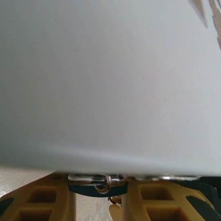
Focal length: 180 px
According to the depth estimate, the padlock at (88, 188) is 7cm from the camera.
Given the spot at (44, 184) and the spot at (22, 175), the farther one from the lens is the spot at (22, 175).
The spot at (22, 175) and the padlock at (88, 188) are 10cm apart.
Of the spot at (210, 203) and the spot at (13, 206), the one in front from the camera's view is the spot at (13, 206).
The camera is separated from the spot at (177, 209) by 6cm.
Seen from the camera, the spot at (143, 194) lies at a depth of 7cm.
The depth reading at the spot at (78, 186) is 7cm.
